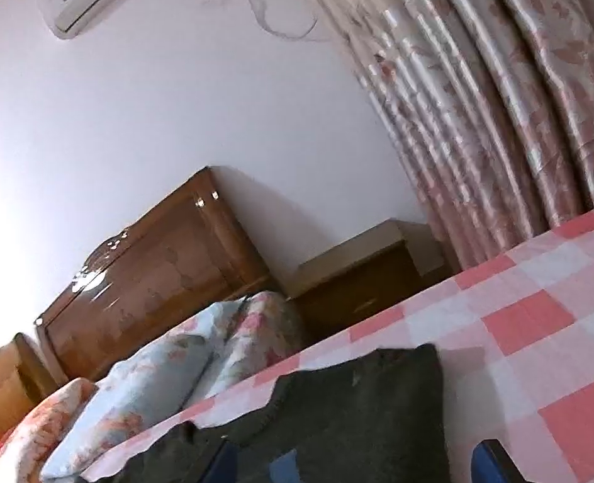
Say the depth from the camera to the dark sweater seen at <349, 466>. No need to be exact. 0.2 meters.
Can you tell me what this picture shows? It shows a dark garment laid out on a checked bedspread, with pillows, a wooden headboard and curtains behind it.
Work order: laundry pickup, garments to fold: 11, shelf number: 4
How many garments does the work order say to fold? The work order says to fold 11 garments.
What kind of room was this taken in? A bedroom
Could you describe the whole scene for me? The view is tilted and looks across a bed with a pink, red and white checked cover, where a dark garment lies in the foreground. Behind it are floral pillows, a carved wooden headboard and a wooden bedside cabinet. Shiny patterned curtains hang on the right, and part of a white air conditioner shows high on the pale wall.
